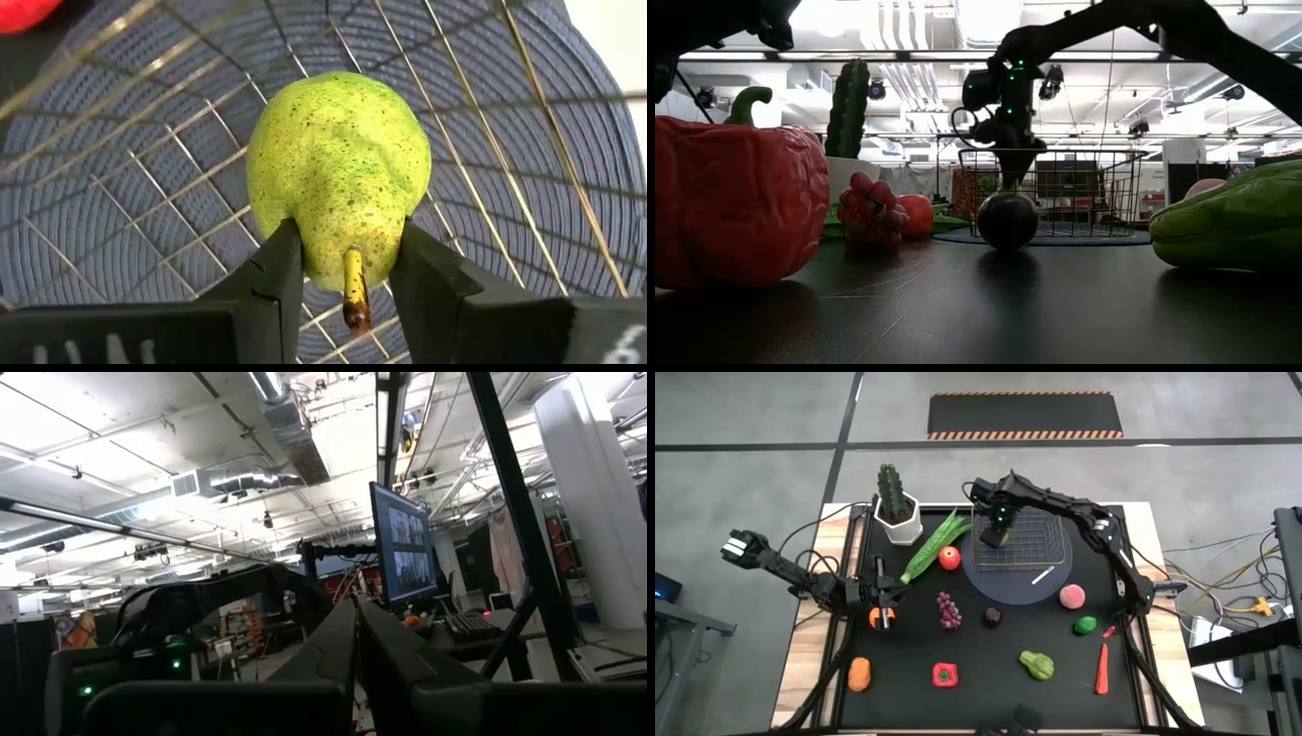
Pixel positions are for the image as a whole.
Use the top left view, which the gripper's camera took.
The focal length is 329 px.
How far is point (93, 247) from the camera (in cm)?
19.0
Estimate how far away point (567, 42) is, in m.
0.175
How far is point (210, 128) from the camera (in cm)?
17.9
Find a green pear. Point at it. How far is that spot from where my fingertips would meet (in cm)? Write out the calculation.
Where the fingertips would meet: at (352, 235), depth ≈ 10.9 cm
Green pear: at (339, 161), depth ≈ 10.2 cm
Forward = object depth - fingertip depth = 10.2 - 10.9 = -0.7 cm
Right of the fingertips ≈ -0.5 cm
Down from the fingertips ≈ -2.4 cm
Total distance = √(forward² + right² + down²) = √((-0.7)² + (-0.5)² + (-2.4)²) = 2.5 cm
